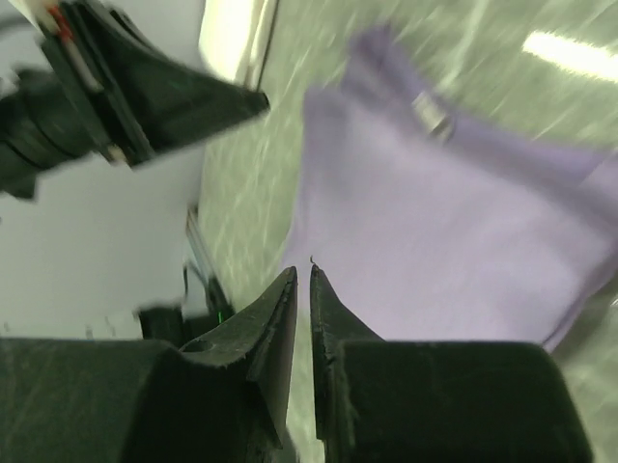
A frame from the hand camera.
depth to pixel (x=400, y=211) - 27.9 cm
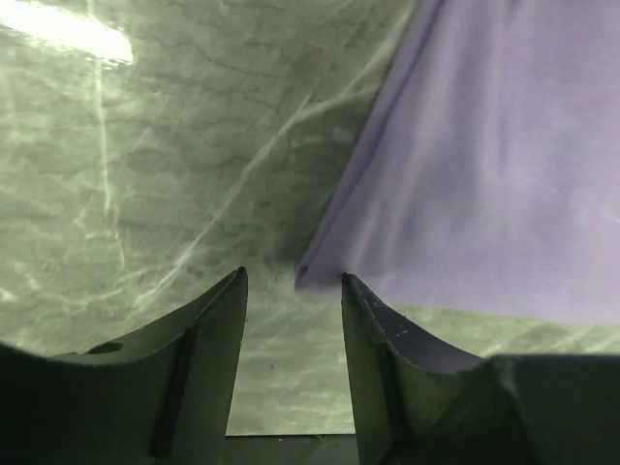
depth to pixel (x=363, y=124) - 12.6 cm
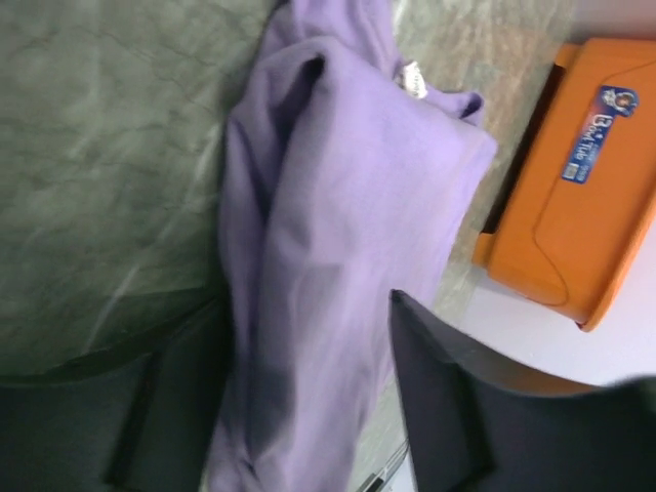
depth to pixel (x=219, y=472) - 15.2 cm
